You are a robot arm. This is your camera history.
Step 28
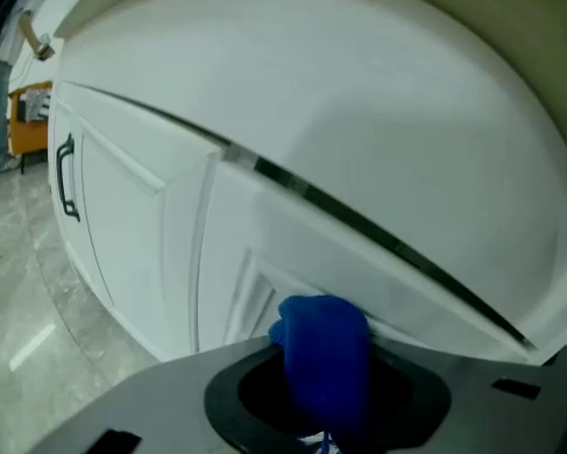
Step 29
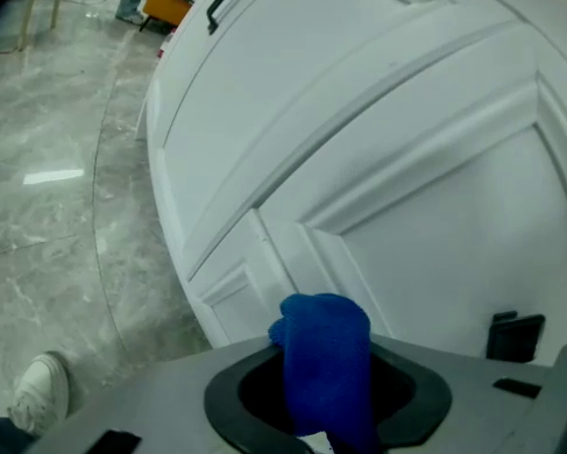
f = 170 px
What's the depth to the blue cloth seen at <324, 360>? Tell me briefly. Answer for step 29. Estimated at 6.1 centimeters.
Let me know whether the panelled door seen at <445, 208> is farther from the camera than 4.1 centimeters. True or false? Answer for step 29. true
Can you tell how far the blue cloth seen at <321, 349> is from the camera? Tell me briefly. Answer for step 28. Maybe 6.5 centimeters.
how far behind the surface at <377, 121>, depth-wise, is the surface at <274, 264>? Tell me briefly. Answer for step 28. Estimated 3.5 centimeters.
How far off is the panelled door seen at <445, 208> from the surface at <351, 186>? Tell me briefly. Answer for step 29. Somewhere around 4.8 centimeters.
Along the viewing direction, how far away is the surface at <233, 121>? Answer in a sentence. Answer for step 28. The depth is 7.5 centimeters.
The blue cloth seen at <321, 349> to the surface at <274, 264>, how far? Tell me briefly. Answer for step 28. Straight line: 4.7 centimeters.
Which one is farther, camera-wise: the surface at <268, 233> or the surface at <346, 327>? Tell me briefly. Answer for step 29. Looks like the surface at <268, 233>.
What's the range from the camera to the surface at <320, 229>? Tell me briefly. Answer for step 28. Maybe 7.4 centimeters.
